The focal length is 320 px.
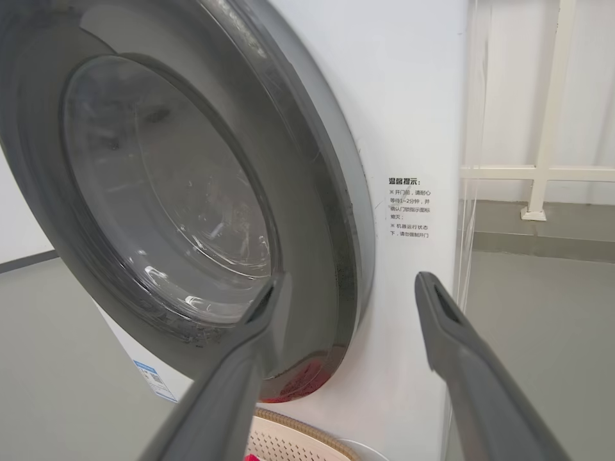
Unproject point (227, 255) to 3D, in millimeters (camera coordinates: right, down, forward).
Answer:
(-104, 34, 425)

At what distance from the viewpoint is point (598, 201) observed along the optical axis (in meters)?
0.980

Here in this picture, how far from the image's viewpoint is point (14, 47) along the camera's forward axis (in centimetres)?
31.9

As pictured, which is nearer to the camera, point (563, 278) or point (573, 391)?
point (573, 391)

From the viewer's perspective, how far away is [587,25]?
800 millimetres

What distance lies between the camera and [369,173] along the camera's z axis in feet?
0.773

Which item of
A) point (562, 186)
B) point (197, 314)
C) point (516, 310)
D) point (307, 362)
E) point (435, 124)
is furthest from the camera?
point (562, 186)

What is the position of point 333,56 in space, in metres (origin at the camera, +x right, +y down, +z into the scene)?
(0.017, -0.114, 0.214)

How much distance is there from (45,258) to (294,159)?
1.909m

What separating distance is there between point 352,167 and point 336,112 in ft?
0.127

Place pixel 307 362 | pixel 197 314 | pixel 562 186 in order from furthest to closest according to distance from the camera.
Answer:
pixel 562 186, pixel 197 314, pixel 307 362

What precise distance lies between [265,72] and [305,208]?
0.090 m

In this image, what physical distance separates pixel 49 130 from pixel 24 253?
5.262 ft

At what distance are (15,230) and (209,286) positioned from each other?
1623 millimetres

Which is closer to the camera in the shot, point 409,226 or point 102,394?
point 409,226

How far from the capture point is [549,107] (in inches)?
33.03

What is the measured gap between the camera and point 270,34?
0.203 m

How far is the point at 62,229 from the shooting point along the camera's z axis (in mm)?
435

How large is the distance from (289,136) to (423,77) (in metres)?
0.091

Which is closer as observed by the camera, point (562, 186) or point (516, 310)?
point (516, 310)

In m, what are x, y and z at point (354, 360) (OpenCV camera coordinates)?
(0.051, 0.143, 0.330)

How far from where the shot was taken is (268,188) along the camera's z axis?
0.803ft

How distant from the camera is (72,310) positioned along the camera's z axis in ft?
3.716
